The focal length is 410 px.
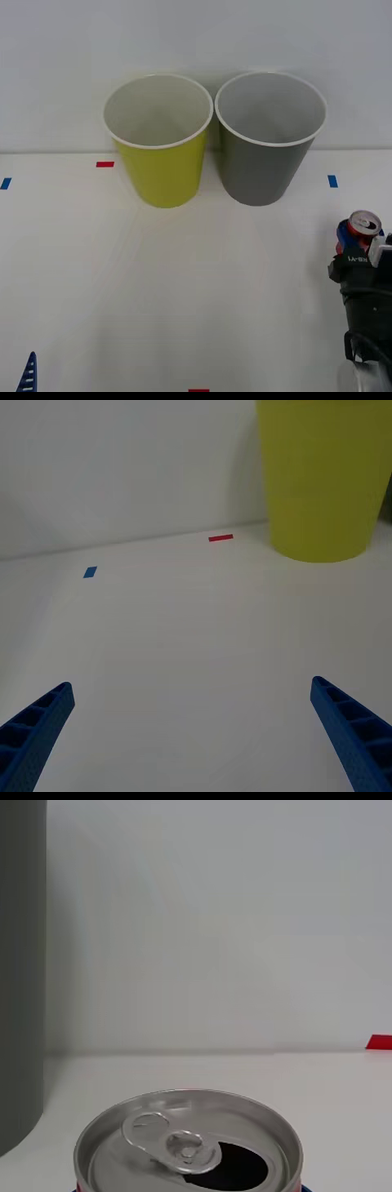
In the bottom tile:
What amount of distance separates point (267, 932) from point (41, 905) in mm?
213

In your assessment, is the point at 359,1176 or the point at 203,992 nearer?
the point at 359,1176

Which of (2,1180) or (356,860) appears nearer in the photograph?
(2,1180)

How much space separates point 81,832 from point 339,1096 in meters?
0.311

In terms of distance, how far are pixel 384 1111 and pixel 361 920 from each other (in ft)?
0.601

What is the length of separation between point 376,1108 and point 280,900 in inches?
8.04

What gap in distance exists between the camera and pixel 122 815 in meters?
0.341

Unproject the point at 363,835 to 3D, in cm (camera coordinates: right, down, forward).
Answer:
(14.7, -14.0, 37.7)

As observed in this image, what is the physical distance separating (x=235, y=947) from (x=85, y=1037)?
17.0 cm

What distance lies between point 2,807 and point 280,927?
262 mm

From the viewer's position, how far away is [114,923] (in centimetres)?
36.8

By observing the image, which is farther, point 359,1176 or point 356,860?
point 356,860

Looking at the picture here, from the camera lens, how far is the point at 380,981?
1.413 ft

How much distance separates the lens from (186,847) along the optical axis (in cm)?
35.7

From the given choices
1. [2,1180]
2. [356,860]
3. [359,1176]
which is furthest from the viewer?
[356,860]

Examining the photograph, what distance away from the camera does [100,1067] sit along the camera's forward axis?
375mm

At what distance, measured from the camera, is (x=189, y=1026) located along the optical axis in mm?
412

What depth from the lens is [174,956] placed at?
1.268 ft

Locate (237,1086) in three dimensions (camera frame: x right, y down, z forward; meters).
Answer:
(0.037, 0.082, 0.359)

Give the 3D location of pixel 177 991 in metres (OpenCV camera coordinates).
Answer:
(-0.018, -0.003, 0.398)

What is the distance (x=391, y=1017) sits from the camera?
0.447 metres

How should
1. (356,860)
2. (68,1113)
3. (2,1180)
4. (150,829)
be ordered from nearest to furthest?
1. (2,1180)
2. (68,1113)
3. (150,829)
4. (356,860)

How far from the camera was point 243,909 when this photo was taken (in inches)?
15.04
